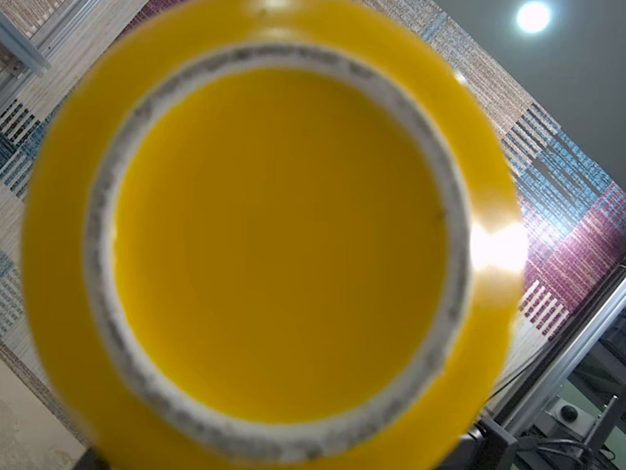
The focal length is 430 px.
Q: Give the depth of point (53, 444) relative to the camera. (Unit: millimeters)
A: ~576 millimeters
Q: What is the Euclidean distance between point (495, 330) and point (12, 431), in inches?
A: ~26.6 inches
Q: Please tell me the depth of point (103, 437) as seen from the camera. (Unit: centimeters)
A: ~5.7 centimeters
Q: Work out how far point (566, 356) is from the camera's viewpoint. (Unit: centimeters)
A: ~85.6 centimeters
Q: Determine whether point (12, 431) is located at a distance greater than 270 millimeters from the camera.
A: yes
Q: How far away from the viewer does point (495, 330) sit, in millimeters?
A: ~70 millimeters
